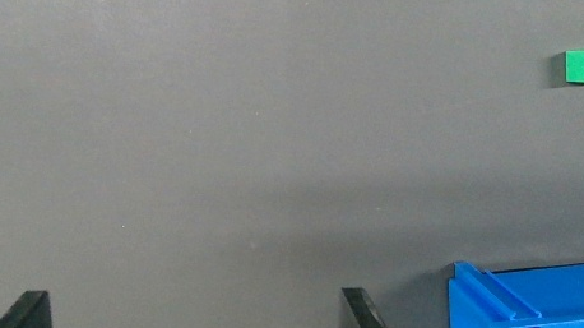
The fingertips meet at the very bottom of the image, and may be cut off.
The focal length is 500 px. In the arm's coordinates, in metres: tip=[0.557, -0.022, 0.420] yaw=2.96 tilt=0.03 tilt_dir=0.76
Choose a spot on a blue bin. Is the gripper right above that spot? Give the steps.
Blue bin: at (557, 320)
Going straight down, the gripper lands at: (227, 147)
Error right in the image ≈ 0.311 m
Error up in the image ≈ -0.148 m
Image right, in the arm's axes = (cos(yaw), sin(yaw)) = (cos(2.96), sin(2.96)) = (-0.984, 0.181)
Image up, in the arm's axes = (-sin(yaw), cos(yaw)) = (-0.181, -0.984)
Move = error right * image right + error up * image up = 0.311 * (-0.984, 0.181) + (-0.148) * (-0.181, -0.984) = (-0.279, 0.202) m
Goal = tip + move = (0.557, -0.022) + (-0.279, 0.202) = (0.278, 0.180) m
Distance to move = sqrt((-0.279)^2 + 0.202^2) = 0.344 m
Lined up (within 0.02 m)? 0.344 >= 0.02, so no
